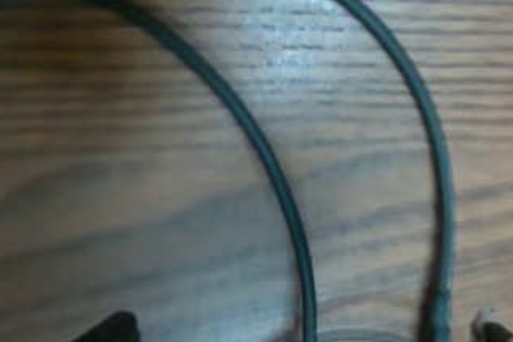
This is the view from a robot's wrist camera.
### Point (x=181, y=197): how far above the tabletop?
roughly 0.0cm

